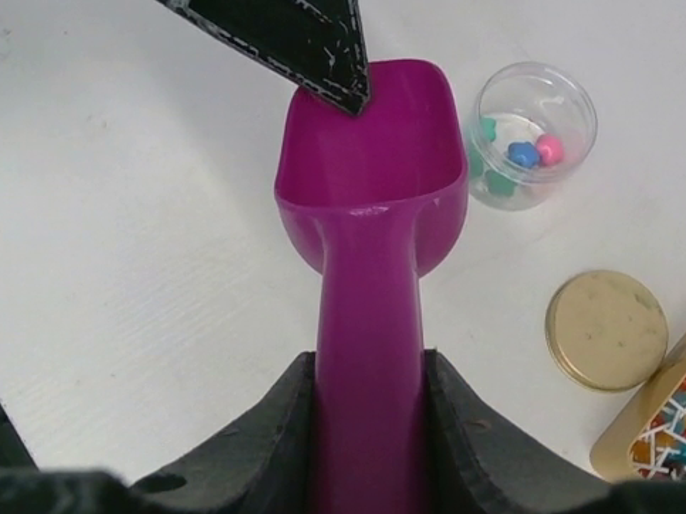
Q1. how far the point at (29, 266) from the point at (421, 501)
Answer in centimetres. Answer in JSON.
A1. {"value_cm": 37.4}

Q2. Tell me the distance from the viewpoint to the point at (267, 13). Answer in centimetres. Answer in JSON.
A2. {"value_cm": 20.9}

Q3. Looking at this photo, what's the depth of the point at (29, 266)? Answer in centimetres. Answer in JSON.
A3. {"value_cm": 40.9}

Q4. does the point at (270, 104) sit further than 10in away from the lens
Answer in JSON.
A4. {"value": true}

